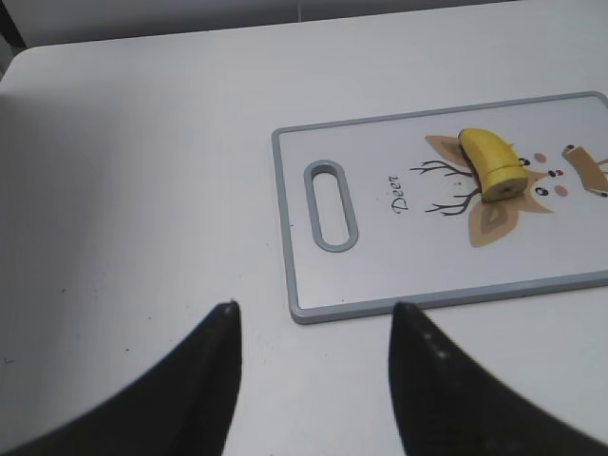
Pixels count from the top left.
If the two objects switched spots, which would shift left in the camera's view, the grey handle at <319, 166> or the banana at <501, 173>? The banana
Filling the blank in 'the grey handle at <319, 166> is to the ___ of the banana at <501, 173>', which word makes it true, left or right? Left
